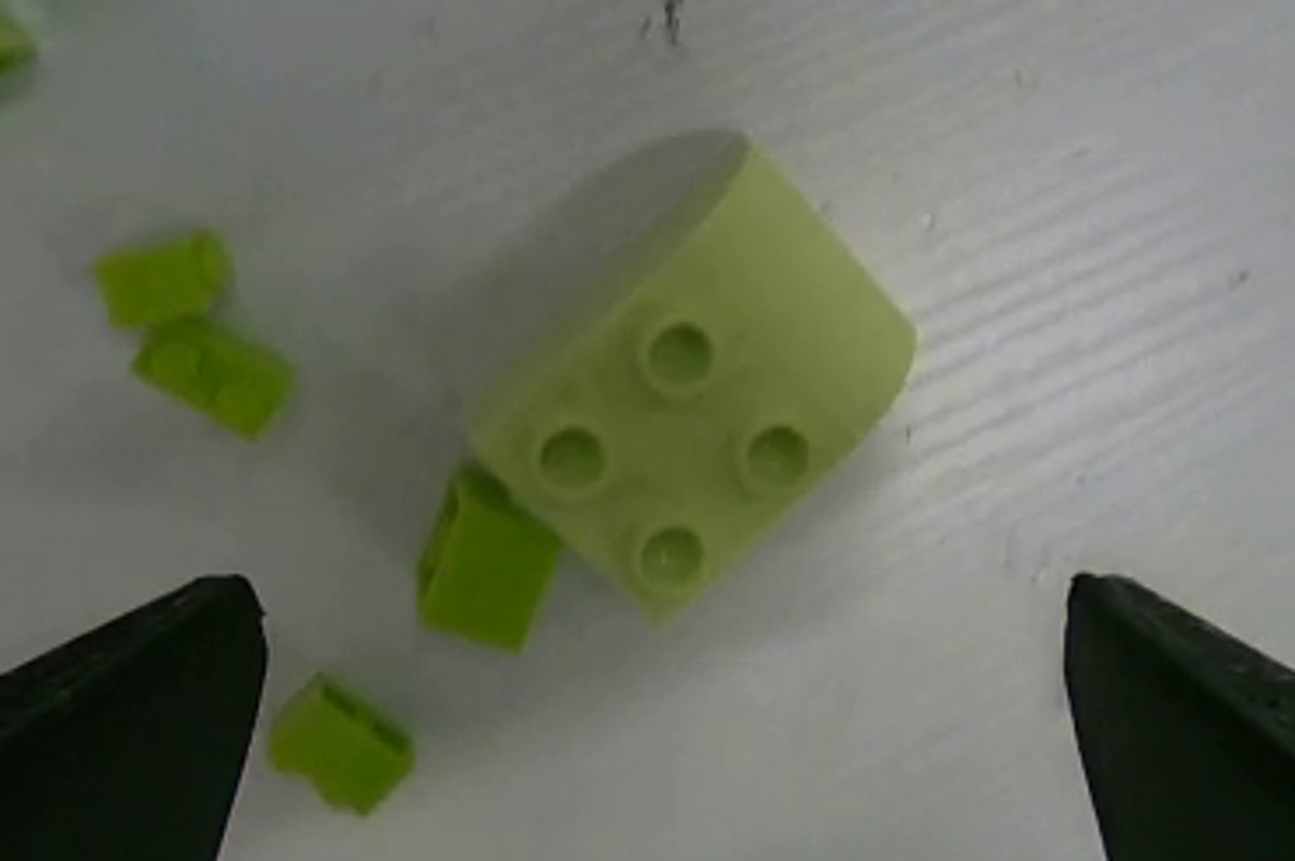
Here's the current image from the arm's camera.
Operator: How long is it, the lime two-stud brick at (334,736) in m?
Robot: Somewhere around 0.017 metres.
